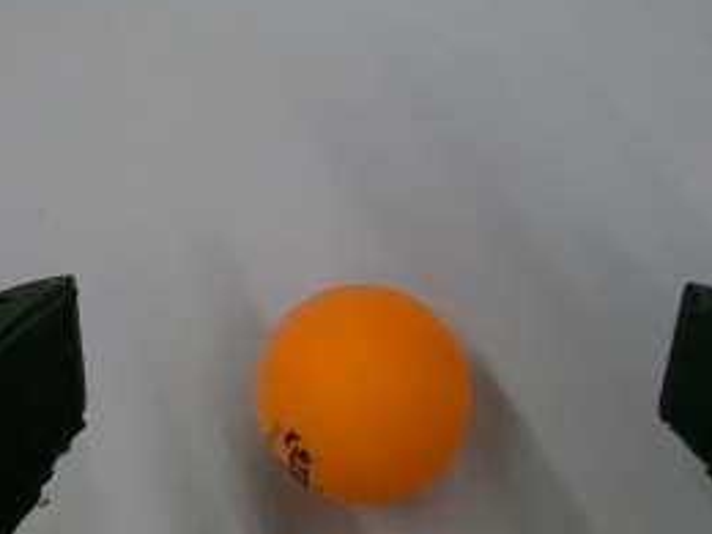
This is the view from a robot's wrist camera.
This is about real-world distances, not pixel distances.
Q1. Can you estimate how far the spot at <217, 357> is from the spot at <190, 387>?
A1. It comes to 0.9 centimetres.

Q2. Camera distance of the orange ball at <362, 390>?
A2. That's 10.0 centimetres.

Q3. So how far away from us is the spot at <214, 286> in this picture?
A3. About 14.9 centimetres from the camera.

Q4. Of the spot at <365, 61> and the spot at <625, 346>, which has the smaller depth?
A4. I'd say the spot at <625, 346>.

